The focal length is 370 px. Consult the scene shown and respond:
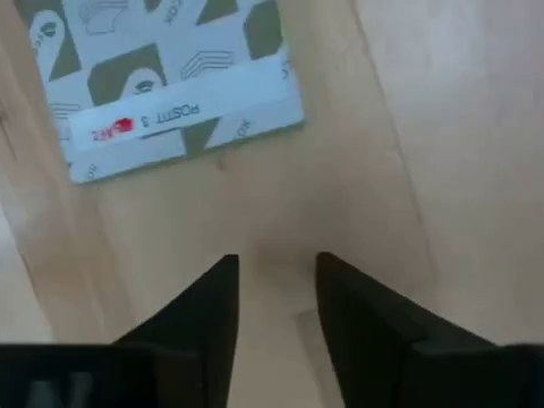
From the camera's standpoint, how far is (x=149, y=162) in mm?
116

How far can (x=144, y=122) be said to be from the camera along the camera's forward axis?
113 mm

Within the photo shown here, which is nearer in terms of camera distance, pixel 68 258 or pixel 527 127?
pixel 527 127

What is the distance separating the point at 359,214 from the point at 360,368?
0.139 ft

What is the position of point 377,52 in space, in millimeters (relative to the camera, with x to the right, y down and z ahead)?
(28, -41, 101)

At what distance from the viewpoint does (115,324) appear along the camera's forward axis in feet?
0.415

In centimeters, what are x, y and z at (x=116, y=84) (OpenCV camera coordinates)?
(-4.9, -3.8, 11.3)

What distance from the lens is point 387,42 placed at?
0.330 ft

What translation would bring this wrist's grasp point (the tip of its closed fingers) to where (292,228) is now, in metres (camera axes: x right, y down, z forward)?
(0.005, -0.012, 0.002)

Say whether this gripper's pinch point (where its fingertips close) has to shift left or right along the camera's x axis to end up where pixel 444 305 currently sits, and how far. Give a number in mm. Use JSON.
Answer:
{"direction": "right", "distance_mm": 47}

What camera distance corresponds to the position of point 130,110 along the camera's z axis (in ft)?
0.371

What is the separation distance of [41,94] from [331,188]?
10.2 centimetres

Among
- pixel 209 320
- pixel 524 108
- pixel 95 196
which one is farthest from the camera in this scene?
pixel 95 196

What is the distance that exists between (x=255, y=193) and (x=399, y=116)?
0.045 meters

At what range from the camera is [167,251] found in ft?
0.391

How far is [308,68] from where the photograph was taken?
10.5cm

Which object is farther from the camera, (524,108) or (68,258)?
(68,258)

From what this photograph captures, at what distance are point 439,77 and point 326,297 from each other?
0.066m

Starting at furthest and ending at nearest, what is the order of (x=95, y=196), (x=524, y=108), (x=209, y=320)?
1. (x=95, y=196)
2. (x=524, y=108)
3. (x=209, y=320)

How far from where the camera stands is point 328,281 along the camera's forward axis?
3.92 inches

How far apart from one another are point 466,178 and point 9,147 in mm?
148

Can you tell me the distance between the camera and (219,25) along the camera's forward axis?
4.17 inches

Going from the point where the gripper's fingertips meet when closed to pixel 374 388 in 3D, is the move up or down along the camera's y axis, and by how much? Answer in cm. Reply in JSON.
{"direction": "down", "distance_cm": 1.9}

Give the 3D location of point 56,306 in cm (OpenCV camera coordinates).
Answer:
(-8.0, 3.8, 13.0)

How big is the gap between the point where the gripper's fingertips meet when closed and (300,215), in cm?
1.7

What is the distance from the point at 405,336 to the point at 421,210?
1.92 inches

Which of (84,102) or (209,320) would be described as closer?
(209,320)
